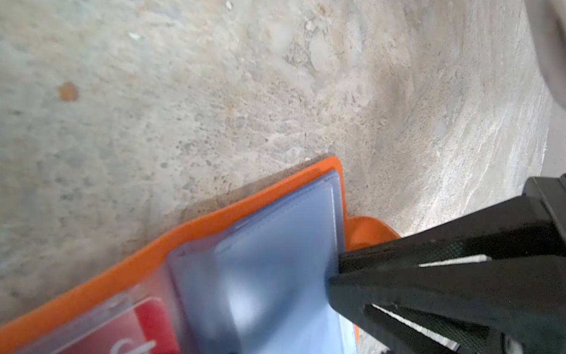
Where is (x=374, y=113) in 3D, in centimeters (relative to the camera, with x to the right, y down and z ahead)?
(4.4, -2.8, 14.5)

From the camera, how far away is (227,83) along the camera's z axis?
0.094m

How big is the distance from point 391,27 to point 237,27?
3.42 inches

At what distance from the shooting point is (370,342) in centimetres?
17.2

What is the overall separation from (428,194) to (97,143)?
0.190 m

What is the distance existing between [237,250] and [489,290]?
0.075 m

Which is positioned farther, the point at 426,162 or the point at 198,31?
the point at 426,162

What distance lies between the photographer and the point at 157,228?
86 millimetres

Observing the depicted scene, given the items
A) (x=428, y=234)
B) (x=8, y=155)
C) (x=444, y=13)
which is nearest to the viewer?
(x=8, y=155)

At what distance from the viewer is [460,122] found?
8.65 inches

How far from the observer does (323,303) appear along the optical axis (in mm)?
123

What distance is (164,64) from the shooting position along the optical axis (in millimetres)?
82

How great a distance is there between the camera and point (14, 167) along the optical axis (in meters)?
0.067

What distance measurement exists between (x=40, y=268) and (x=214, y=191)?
43 mm

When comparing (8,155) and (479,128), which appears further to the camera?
(479,128)

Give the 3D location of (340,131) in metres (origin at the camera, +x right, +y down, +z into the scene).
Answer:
(0.025, -0.018, 0.130)

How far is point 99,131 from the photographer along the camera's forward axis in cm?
7.5
